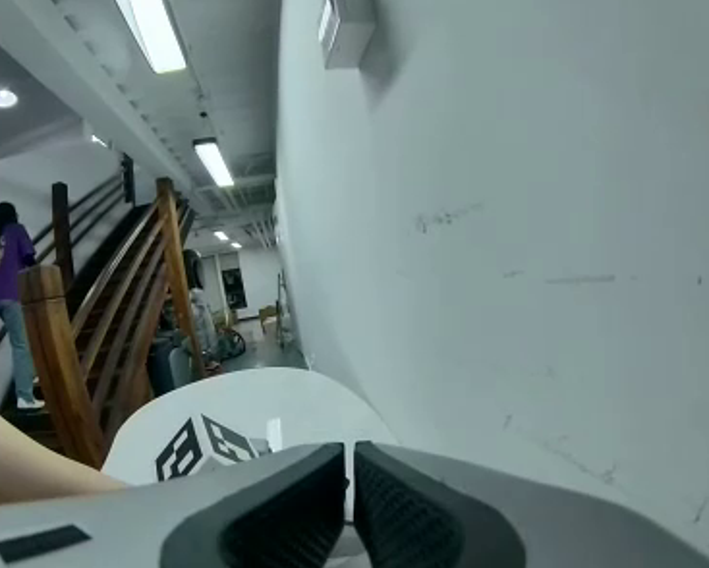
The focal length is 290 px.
Input: Does pixel [454, 368] sit beyond the 12 cm mark from the camera? Yes or no?
Output: yes
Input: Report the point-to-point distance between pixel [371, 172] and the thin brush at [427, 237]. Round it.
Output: I can't tell, because I don't see any thin brush.
